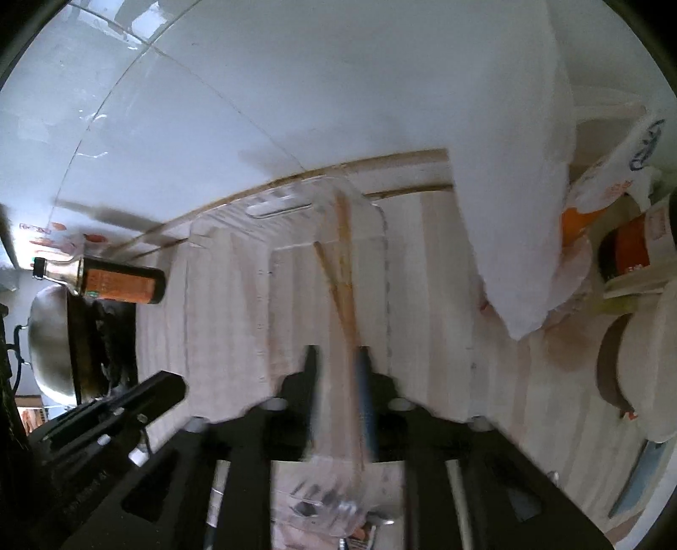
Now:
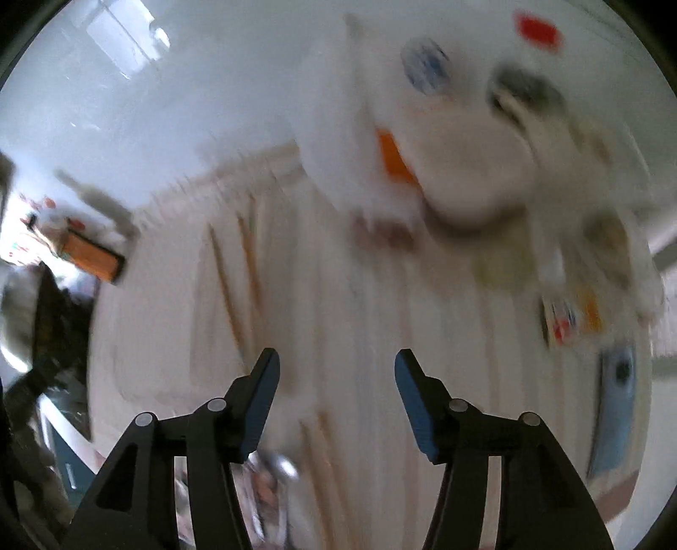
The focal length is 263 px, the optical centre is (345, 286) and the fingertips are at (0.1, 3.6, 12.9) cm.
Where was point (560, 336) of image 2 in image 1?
[632, 417]
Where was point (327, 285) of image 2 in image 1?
[443, 350]
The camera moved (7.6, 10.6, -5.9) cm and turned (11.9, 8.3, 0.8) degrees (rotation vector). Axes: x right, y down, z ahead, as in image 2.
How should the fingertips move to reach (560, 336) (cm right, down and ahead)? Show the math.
In image 1: (632, 417)
Lens distortion: too large to triangulate
Depth ≈ 18.4 cm
Right of the camera ≈ 20.5 cm
Down from the camera ≈ 4.8 cm
Offset = (right, down, depth) − fingertips = (20.5, 4.8, 18.4) − (0.1, 3.6, 12.9) = (20.4, 1.2, 5.5) cm
Between the fingers? no
